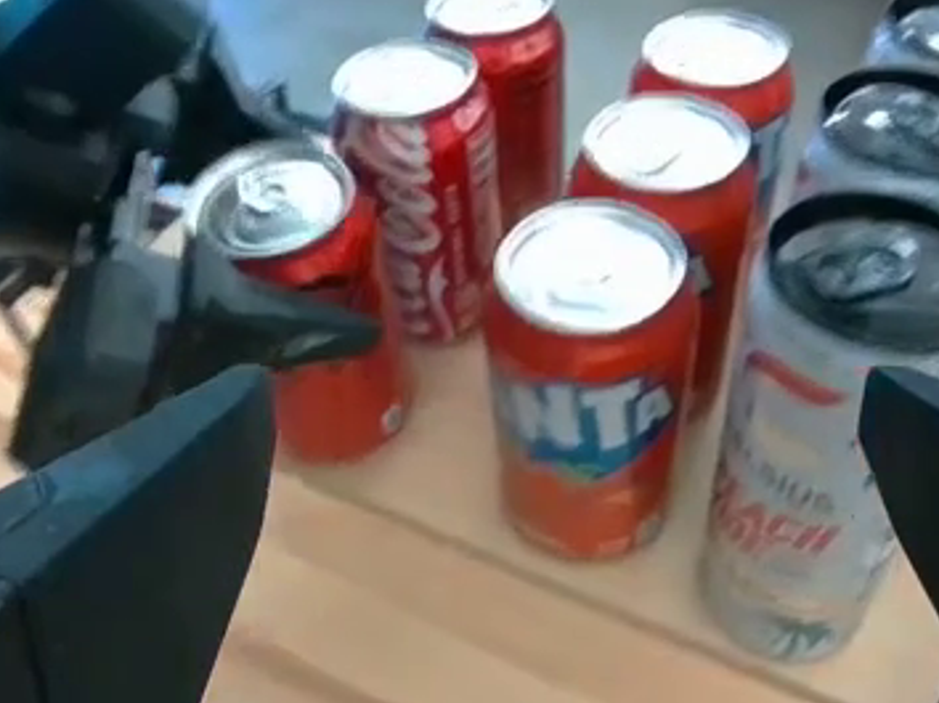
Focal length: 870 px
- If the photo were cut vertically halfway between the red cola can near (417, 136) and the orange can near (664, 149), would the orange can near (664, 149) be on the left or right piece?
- Right.
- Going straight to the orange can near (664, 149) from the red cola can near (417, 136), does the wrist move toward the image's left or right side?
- Right.
